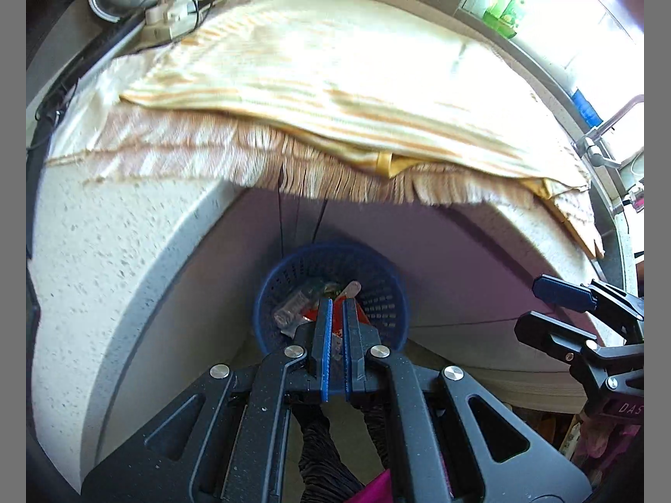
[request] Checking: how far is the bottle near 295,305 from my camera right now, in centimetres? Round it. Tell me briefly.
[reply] Its depth is about 51 centimeters.
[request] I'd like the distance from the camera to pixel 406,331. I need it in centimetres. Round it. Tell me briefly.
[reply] Maybe 37 centimeters.
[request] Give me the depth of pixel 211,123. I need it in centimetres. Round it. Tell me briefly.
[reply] 13 centimeters.
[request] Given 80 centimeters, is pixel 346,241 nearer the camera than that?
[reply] Yes
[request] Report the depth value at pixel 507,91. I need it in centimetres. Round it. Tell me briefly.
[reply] The camera is 22 centimeters from pixel 507,91.
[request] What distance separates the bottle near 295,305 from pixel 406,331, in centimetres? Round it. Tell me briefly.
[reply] Roughly 25 centimeters in a straight line.
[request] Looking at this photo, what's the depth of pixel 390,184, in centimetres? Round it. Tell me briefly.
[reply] About 17 centimeters.
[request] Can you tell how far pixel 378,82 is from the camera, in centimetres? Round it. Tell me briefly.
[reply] Its depth is about 16 centimeters.
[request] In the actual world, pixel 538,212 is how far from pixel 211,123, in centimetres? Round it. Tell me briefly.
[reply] Somewhere around 30 centimeters.
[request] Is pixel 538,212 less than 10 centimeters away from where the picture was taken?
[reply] No
